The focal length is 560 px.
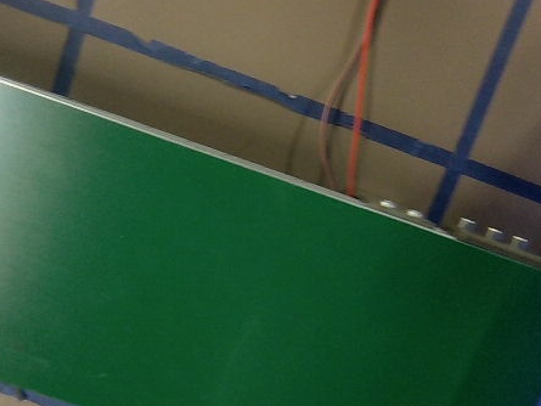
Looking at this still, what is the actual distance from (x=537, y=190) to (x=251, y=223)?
0.189 meters

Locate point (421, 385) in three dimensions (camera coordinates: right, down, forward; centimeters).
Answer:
(7.9, 9.6, 29.5)

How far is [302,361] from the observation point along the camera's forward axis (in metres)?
0.290

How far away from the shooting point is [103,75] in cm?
33.1

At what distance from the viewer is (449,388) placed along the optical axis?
29.6 centimetres

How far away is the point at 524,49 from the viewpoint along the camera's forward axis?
33.9 centimetres

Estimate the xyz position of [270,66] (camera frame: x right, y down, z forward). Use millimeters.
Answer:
(0, -80, 335)

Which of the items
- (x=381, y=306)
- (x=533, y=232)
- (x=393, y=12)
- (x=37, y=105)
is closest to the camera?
(x=37, y=105)

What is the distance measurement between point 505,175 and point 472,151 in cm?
2.6

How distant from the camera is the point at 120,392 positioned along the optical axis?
0.941 ft

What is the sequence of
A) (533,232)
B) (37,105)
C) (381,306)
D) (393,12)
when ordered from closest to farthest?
(37,105)
(381,306)
(393,12)
(533,232)

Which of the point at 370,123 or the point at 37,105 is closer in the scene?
the point at 37,105

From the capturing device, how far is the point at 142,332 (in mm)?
284

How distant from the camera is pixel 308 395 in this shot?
0.292 meters

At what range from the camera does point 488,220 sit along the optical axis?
0.354 m

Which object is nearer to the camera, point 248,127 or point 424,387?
point 424,387

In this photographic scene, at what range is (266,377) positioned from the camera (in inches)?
11.42

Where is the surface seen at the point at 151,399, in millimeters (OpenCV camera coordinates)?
(-63, 103, 288)

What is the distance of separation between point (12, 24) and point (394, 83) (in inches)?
8.88

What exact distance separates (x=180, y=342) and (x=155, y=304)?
0.078 ft

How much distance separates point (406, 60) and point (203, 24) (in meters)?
0.120

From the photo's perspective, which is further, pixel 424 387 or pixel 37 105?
pixel 424 387

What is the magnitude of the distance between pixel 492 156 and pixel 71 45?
0.259m
